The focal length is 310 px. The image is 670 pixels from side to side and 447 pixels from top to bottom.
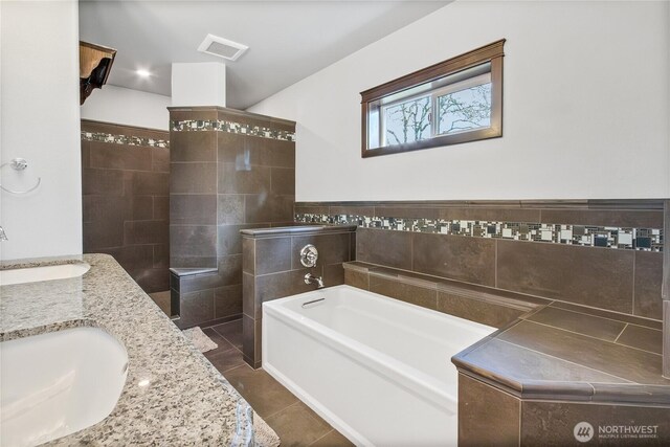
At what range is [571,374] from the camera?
1.00m

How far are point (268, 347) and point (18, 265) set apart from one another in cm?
149

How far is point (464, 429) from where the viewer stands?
1.06 metres

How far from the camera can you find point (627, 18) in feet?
5.01

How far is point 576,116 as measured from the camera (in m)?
1.69

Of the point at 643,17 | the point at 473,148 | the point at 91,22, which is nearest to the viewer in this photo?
the point at 643,17

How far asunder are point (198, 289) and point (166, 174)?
188 centimetres

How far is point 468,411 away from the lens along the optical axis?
105 cm

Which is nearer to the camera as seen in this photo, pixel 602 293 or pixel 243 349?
pixel 602 293

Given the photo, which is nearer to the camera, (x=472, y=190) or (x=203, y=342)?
(x=472, y=190)

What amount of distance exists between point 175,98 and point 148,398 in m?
3.57

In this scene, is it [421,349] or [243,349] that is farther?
[243,349]

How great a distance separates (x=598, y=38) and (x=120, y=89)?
4.60 m

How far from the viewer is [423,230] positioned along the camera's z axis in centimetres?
240

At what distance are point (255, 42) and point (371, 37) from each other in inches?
41.4

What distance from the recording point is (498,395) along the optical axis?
979mm

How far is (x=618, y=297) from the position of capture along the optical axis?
1.57 metres

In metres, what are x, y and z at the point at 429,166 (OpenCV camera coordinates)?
(0.73, -0.43, 2.38)

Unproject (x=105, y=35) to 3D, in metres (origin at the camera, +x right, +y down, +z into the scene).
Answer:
(-2.03, -1.66, 2.74)

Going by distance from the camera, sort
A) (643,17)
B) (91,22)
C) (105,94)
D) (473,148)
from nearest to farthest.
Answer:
(643,17), (473,148), (91,22), (105,94)

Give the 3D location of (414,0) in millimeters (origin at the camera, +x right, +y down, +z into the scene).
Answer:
(570, -1608, 2234)

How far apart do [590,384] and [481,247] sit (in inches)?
47.5

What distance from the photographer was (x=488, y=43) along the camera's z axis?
2033 millimetres
